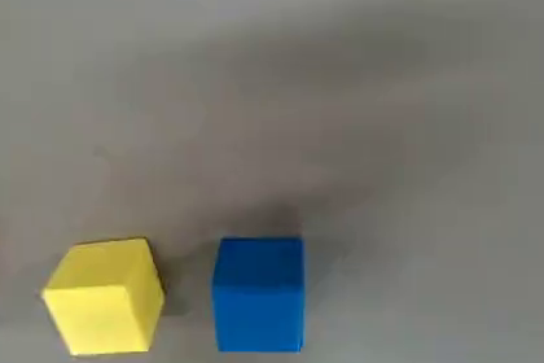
Q1. Which half, bottom or top, does the yellow cube at (101,293) occupy after the frame is given a three-quarter turn clockwise? Return JSON.
A1. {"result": "bottom"}

Q2. Is the claim 'the yellow cube at (101,293) is not on the left side of the photo' correct? Return JSON.
A2. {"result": "no"}

